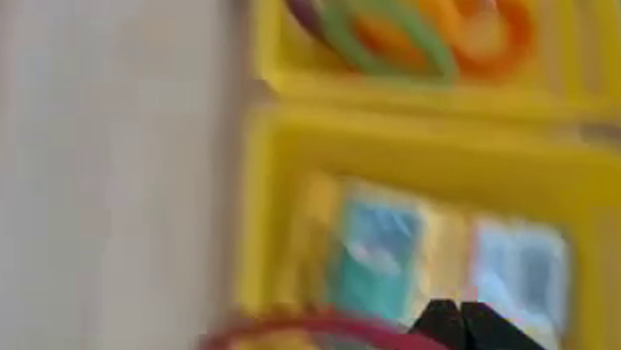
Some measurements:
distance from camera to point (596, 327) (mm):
245
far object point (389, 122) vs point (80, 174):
point (80, 174)
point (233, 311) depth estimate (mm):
262
